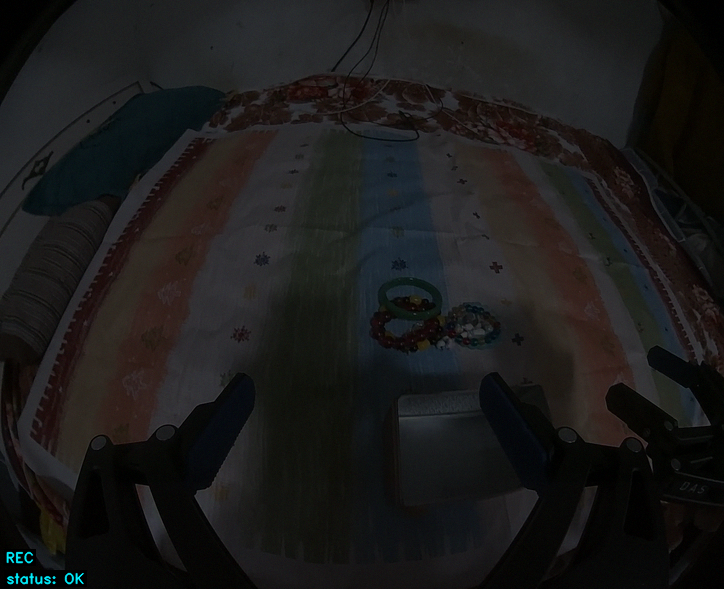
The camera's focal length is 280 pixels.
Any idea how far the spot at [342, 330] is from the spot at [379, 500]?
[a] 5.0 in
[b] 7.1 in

[b] 7.1 in

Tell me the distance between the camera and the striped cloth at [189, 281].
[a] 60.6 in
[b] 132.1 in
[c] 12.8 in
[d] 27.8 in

[c] 12.8 in

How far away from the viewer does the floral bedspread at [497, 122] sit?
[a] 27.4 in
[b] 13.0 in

[a] 27.4 in

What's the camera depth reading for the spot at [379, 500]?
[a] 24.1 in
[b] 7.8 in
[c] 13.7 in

[b] 7.8 in

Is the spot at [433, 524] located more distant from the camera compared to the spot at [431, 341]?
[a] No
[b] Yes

[a] No

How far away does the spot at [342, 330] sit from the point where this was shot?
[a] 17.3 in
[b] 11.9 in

[b] 11.9 in

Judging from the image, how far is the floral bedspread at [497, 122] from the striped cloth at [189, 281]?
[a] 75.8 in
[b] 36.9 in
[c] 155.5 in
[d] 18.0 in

[b] 36.9 in

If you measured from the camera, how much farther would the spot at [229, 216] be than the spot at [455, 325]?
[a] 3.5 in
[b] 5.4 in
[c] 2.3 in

[a] 3.5 in

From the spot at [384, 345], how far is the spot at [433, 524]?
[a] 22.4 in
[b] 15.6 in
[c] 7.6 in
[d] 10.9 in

[c] 7.6 in

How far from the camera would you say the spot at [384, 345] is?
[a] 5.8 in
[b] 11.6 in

[b] 11.6 in

